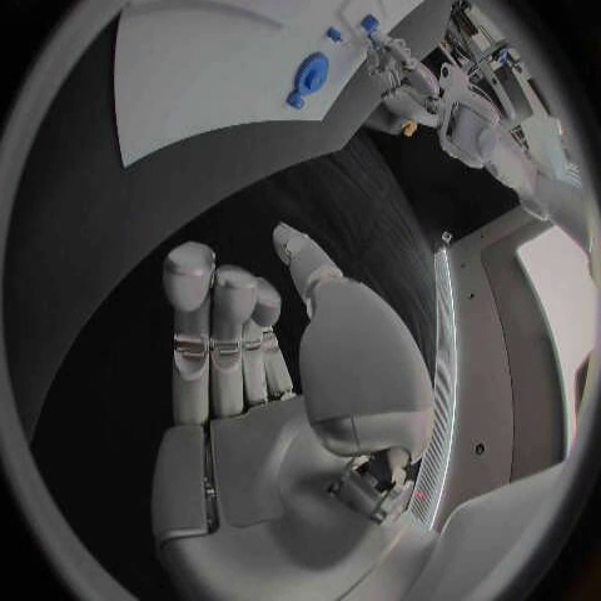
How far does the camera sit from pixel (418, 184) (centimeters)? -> 211.6 cm
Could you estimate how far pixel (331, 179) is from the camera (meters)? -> 1.198 m
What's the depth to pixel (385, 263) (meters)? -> 1.314 m
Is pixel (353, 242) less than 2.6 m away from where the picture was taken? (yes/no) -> yes
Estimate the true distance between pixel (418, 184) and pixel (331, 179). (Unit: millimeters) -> 2121 mm
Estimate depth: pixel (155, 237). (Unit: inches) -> 7.4 in
